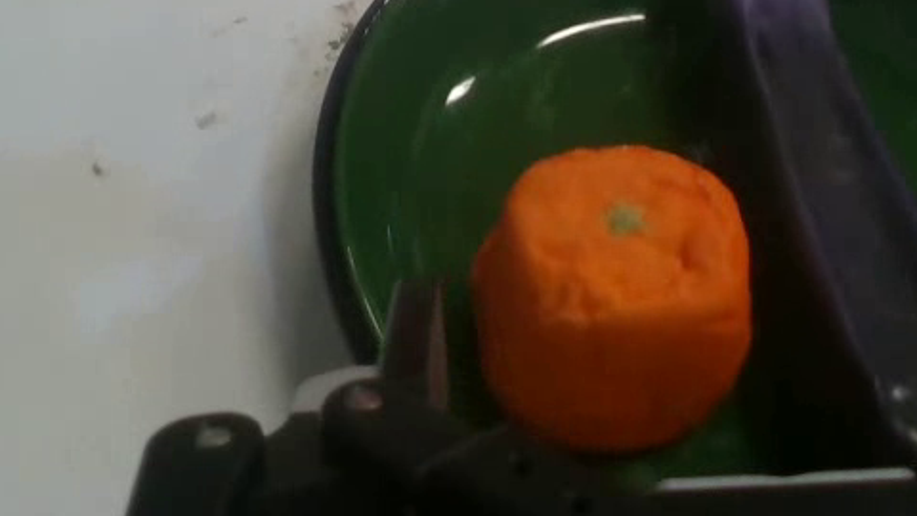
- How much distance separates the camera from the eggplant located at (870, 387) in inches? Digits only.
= 9.6
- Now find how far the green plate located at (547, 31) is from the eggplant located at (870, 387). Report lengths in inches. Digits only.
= 5.5
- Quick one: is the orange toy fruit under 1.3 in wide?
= no
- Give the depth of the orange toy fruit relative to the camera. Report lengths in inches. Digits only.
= 9.4
